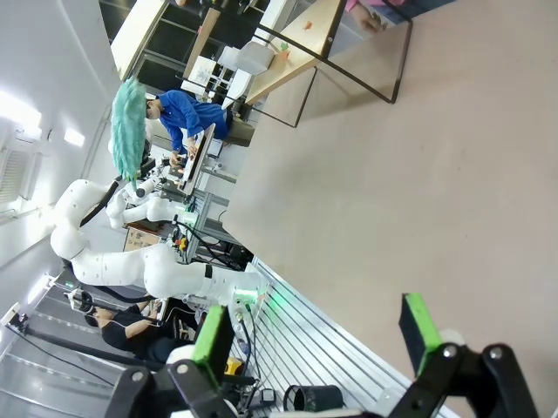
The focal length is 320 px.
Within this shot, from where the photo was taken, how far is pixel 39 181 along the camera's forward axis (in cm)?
308.7

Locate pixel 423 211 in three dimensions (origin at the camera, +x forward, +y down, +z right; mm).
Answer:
(385, -10, 196)

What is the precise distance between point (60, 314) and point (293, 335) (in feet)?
15.512

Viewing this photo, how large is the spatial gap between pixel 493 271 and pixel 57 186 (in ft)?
15.799

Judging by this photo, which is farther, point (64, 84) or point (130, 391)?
point (64, 84)

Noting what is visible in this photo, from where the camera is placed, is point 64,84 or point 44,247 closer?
point 64,84

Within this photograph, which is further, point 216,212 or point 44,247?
point 44,247

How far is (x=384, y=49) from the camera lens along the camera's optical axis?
55.7cm

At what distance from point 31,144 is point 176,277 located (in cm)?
286.5

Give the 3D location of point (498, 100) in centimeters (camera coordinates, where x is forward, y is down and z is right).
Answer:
(30.4, -14.7, 27.9)

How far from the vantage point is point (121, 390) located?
77 mm

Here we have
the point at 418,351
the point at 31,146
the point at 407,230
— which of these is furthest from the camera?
the point at 31,146

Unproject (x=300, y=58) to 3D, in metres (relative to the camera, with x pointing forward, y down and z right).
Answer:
(0.495, -0.273, 0.046)

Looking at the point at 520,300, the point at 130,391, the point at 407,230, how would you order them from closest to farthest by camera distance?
the point at 130,391
the point at 520,300
the point at 407,230

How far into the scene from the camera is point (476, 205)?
12.27 inches

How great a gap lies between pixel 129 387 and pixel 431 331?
102mm

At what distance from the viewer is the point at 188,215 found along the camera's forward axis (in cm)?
236.1

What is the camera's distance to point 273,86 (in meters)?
0.585

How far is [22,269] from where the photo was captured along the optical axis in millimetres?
3277

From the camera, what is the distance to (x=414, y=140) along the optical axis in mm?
431

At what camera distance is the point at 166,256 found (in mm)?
953

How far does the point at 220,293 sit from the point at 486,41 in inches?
38.49

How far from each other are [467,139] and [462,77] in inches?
4.22
